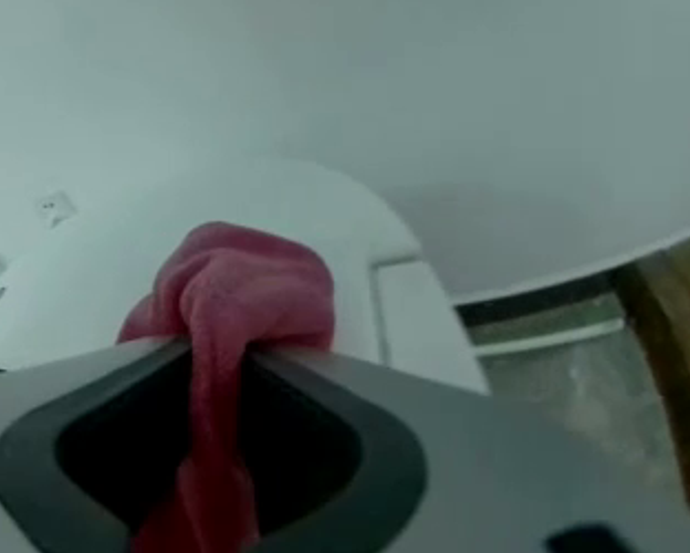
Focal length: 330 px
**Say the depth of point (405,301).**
Around 15.7 cm.

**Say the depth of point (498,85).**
Around 32.2 cm.

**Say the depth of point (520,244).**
Around 52.1 cm.

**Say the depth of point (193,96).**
Around 28.6 cm.

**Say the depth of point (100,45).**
Around 21.9 cm.

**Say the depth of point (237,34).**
Around 24.4 cm.

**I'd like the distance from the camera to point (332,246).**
Around 17.4 cm.

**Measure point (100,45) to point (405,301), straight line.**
Around 36.4 cm.

